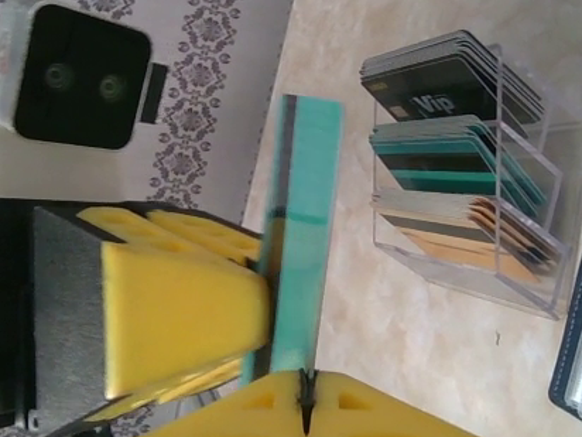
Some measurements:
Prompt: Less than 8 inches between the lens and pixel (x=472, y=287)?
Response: no

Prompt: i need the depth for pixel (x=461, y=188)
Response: 10.8 inches

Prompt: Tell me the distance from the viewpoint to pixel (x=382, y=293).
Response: 15.7 inches

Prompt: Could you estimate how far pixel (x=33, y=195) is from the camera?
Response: 7.0 inches

